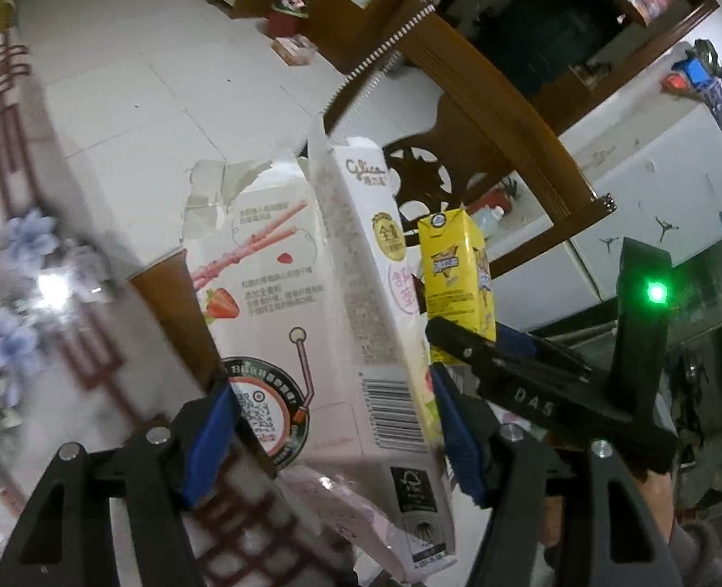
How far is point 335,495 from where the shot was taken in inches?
3.88

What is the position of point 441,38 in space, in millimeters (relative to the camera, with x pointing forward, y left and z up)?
(347, -119, 346)

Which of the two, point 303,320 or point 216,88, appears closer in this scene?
point 303,320

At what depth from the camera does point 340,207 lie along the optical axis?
94mm

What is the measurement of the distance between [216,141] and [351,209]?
4.484 ft

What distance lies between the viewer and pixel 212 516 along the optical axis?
18.1 cm

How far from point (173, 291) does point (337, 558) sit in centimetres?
49.6

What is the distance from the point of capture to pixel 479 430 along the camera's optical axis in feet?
0.264

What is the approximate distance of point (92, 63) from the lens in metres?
0.923

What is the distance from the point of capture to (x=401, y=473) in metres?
0.099

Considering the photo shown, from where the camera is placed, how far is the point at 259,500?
0.204 metres

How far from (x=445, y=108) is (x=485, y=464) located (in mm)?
468

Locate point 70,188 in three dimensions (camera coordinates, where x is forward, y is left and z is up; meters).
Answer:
(0.209, 0.269, 0.097)

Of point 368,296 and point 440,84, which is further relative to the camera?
point 440,84

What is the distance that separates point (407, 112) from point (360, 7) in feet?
2.645

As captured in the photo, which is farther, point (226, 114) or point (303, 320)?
point (226, 114)

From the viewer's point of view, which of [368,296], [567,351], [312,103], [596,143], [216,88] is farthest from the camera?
[312,103]

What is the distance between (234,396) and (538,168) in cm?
46.2

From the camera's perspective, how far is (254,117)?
1321 mm

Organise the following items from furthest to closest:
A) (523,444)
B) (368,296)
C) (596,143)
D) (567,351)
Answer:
(596,143) → (567,351) → (368,296) → (523,444)

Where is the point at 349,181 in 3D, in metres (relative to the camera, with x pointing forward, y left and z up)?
(0.091, 0.003, 0.032)

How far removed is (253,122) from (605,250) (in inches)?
62.45

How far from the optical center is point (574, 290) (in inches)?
47.62
